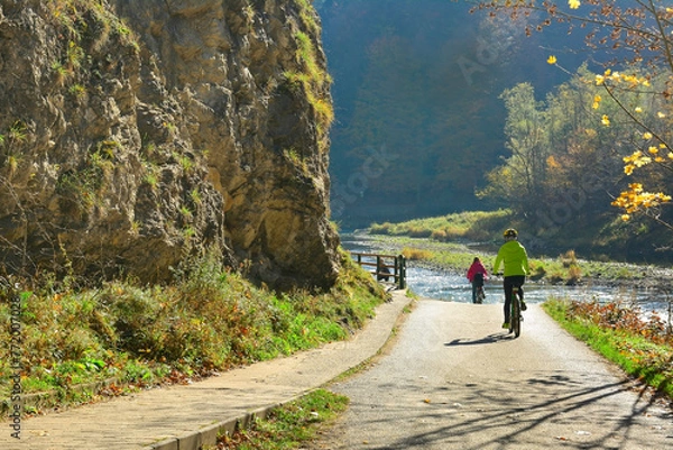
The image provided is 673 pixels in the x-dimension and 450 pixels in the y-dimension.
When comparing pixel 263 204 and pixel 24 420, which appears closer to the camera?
pixel 24 420

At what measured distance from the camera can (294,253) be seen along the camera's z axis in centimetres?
1711

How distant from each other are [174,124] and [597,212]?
52.4m

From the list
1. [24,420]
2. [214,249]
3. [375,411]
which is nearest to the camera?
[24,420]

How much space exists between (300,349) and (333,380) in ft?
9.76

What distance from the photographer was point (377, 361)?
40.5 ft

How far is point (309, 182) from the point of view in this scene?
17453 millimetres

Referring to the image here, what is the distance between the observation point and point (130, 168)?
1151 cm

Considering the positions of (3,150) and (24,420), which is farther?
(3,150)

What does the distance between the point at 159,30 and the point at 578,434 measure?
10.6m

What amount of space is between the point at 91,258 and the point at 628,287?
1141 inches

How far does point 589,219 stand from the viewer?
6050 centimetres

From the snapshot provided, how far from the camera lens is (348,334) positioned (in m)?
15.5

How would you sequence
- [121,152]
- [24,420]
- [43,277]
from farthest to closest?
[121,152]
[43,277]
[24,420]

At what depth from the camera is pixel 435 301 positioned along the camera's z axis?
85.1 ft

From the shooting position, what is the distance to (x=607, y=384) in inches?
397

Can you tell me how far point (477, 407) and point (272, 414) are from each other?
2.28 m

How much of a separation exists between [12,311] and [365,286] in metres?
15.1

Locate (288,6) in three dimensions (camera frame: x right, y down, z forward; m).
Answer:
(-1.25, -5.73, 19.83)

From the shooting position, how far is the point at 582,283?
38.2m

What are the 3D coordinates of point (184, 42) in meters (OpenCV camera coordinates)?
(-2.96, -3.56, 14.75)

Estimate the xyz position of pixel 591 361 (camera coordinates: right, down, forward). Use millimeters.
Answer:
(4129, 2214, 12250)
